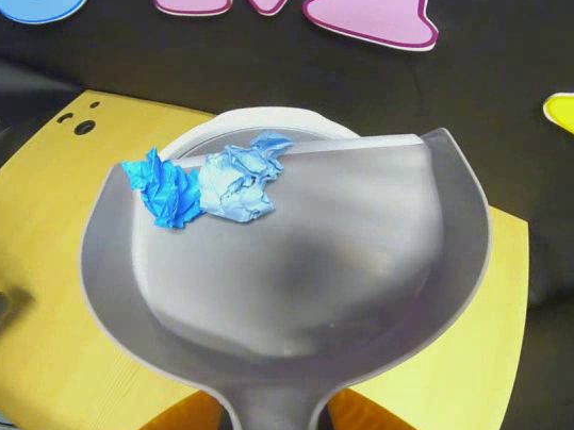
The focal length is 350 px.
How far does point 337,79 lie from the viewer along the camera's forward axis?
0.451 metres

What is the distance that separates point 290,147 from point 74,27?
59.7 cm

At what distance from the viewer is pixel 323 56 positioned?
0.422 metres

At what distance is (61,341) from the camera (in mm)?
345

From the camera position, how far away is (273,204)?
0.180 meters

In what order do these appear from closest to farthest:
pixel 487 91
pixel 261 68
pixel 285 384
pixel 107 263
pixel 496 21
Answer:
pixel 285 384
pixel 107 263
pixel 496 21
pixel 487 91
pixel 261 68

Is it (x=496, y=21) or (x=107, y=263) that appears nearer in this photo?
(x=107, y=263)

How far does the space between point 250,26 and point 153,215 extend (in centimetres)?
37.3

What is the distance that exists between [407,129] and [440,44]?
0.567ft

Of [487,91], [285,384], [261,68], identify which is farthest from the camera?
[261,68]

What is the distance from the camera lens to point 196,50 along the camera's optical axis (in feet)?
1.573

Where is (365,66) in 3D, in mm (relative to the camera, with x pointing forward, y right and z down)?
(410, 107, -227)

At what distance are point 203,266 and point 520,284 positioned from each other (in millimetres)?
502

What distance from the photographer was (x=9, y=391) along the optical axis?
0.286 m

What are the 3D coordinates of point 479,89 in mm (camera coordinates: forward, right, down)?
(361, 249, -186)

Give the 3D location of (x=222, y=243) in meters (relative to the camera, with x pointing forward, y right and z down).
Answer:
(0.174, -0.034, 0.017)

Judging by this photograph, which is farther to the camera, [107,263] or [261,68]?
[261,68]

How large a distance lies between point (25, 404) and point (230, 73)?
2.123 ft

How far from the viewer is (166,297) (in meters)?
0.160

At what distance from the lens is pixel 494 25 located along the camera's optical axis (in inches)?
10.52

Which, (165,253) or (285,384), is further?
(165,253)

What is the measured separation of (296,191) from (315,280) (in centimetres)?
5.5

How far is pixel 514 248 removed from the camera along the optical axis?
480 millimetres
